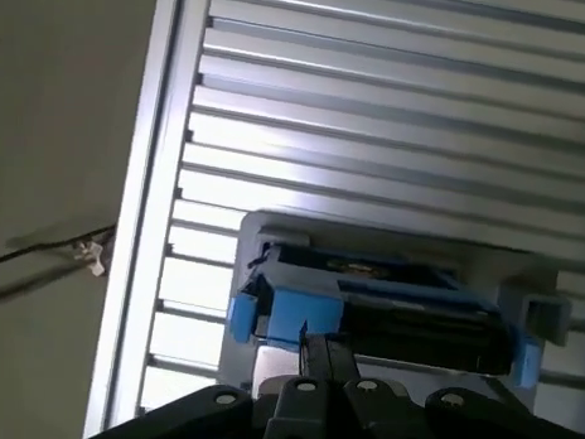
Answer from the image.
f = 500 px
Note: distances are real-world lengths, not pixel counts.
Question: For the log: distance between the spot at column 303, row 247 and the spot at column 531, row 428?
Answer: approximately 0.210 m

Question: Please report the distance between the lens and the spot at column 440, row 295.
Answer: approximately 0.221 m

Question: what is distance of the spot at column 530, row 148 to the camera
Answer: approximately 0.337 m

